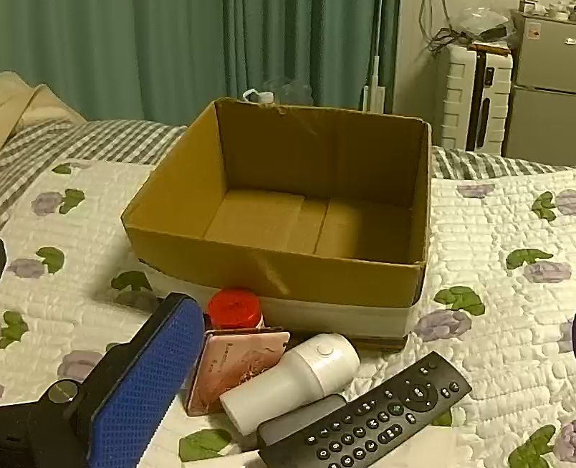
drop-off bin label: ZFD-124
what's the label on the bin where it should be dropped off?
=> the drop-off bin label is ZFD-124.
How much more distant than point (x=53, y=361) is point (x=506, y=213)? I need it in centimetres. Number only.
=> 12.9
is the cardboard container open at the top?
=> yes, its top is open and you can see down to the bottom.
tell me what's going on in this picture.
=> an open cardboard box sits on a bed with a quilted floral cover, and a few small items are gathered in front of it. part of a dark gripper with a blue textured pad reaches in from the lower left. behind the bed there are green curtains, a pale suitcase and a fridge.
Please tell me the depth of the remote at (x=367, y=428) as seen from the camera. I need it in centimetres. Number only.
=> 26.6
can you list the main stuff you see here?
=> cardboard box, black remote, white cylindrical gadget, red-lidded container, bed, curtains, suitcase, fridge
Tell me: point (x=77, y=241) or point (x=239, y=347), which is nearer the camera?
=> point (x=239, y=347)
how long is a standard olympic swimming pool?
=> a standard olympic pool is 50 meters long.
